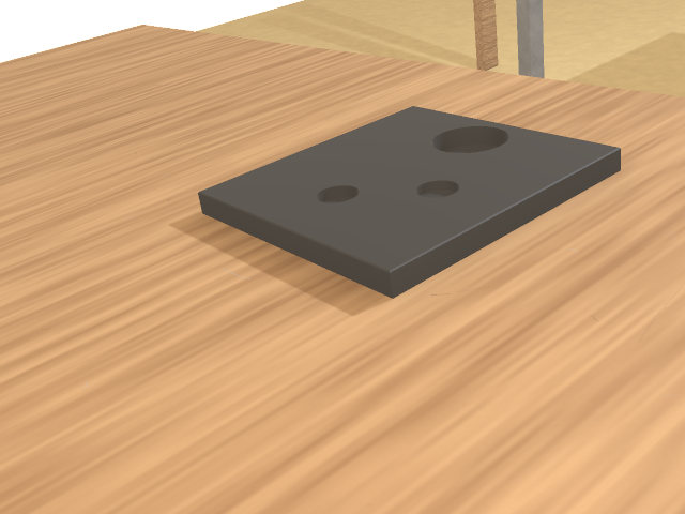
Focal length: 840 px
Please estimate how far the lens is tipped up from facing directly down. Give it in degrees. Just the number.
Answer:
63
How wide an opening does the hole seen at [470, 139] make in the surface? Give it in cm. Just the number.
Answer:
3
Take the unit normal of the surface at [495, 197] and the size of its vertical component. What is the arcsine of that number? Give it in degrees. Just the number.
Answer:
90
